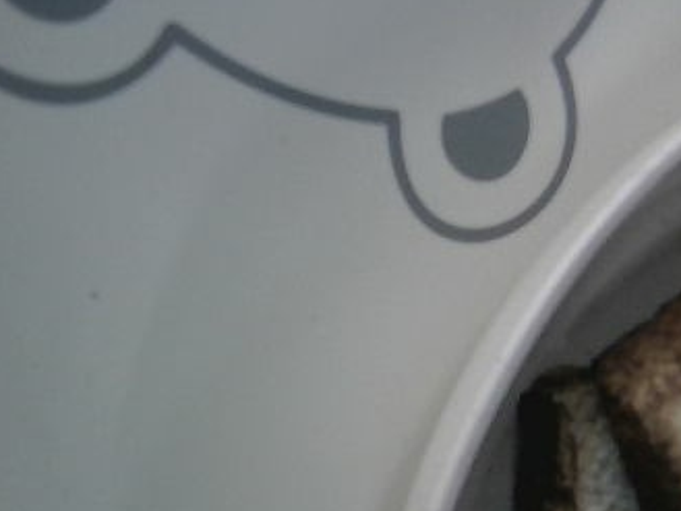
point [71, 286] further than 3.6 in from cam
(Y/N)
Y.
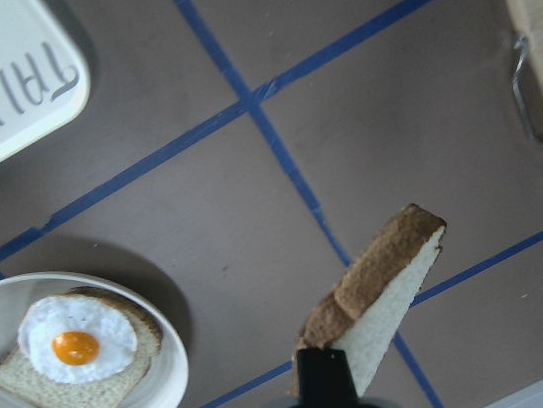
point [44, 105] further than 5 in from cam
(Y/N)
Y.
